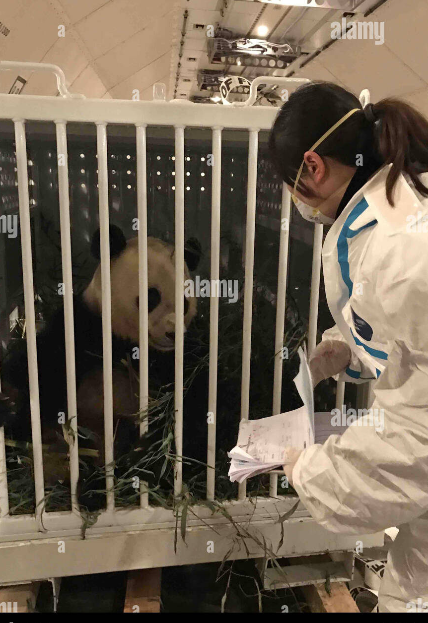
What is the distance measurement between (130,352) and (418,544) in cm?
81

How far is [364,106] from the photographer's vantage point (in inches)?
32.4

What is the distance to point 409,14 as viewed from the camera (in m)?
2.33

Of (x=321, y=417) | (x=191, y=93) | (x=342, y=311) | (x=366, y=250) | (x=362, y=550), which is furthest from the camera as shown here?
(x=191, y=93)

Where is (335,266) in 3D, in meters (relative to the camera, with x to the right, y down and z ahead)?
(0.23, -0.08, 0.88)

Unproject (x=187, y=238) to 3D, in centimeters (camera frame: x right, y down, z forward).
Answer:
(-7, -19, 125)

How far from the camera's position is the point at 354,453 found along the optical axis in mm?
717

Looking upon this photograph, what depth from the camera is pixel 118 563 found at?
127 centimetres

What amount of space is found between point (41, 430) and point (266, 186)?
0.89 meters

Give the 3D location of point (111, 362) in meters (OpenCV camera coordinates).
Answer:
(-0.27, 0.13, 1.21)

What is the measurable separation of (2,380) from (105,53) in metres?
2.41

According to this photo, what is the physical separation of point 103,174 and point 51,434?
700 millimetres

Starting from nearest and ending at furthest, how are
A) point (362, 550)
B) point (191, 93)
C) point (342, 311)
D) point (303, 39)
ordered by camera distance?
point (342, 311)
point (362, 550)
point (303, 39)
point (191, 93)

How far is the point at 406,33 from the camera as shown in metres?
2.46

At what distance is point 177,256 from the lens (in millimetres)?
1165

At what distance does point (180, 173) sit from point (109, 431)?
68 centimetres

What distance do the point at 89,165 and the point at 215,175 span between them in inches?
12.6

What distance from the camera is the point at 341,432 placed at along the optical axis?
1017mm

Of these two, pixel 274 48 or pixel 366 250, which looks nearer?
pixel 366 250

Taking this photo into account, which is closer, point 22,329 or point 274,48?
point 22,329

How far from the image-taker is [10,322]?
4.07 feet

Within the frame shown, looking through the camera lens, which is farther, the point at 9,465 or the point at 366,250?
the point at 9,465

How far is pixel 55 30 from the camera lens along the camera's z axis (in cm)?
219
